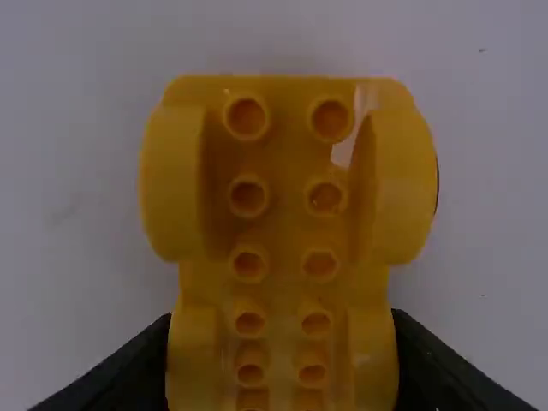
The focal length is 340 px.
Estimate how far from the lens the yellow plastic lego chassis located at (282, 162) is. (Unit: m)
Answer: 0.067 m
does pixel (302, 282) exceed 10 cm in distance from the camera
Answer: no
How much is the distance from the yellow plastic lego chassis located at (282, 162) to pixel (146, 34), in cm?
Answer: 5.5 cm
